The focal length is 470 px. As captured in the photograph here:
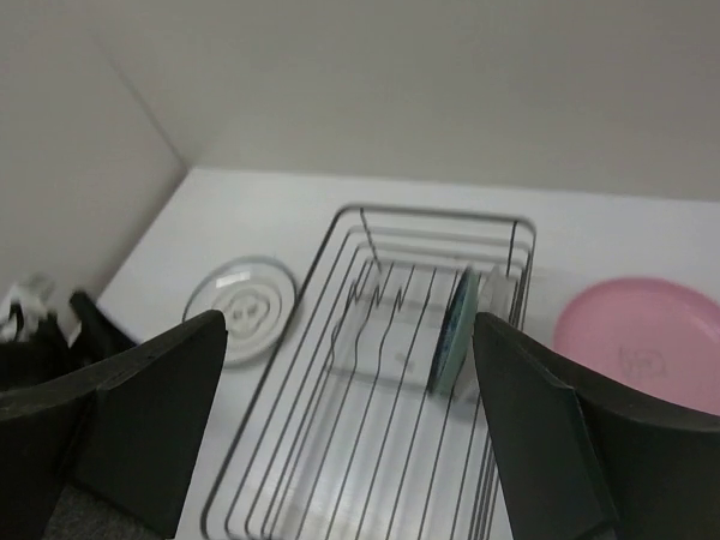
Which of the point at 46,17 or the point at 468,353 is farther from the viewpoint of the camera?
the point at 46,17

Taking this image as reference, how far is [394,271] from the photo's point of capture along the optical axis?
2.209ft

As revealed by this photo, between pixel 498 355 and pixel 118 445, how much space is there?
0.290 ft

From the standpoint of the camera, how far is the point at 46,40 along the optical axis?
2.249ft

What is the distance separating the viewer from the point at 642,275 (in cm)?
57.6

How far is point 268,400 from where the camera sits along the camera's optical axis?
1.989ft

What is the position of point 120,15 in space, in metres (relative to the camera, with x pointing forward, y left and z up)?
(0.687, 0.354, 0.378)

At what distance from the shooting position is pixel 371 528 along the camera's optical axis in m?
0.490

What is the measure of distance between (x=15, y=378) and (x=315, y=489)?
12.60 inches

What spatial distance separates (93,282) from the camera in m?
0.815

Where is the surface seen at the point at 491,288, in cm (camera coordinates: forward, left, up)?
(59.7, -16.7, -2.3)

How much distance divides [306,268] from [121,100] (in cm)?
45.3

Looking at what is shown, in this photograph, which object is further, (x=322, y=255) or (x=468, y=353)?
(x=322, y=255)

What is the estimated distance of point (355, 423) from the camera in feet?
1.835

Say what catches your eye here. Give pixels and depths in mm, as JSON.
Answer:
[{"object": "pink plate", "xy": [649, 343], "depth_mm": 524}]

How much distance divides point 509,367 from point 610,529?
0.047m

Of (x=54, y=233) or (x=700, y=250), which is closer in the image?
(x=700, y=250)

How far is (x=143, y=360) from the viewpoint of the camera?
0.100 metres
